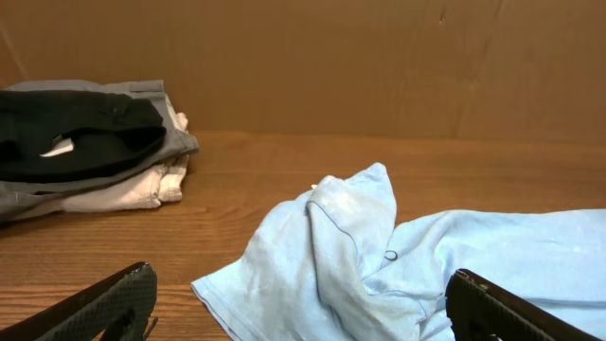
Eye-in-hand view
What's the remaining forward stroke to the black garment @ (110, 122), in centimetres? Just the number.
29

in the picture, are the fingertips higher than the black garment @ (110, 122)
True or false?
false

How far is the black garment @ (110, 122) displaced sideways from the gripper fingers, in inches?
9 left

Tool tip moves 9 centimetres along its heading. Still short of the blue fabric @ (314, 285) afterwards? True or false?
true

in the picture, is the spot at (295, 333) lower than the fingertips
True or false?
true

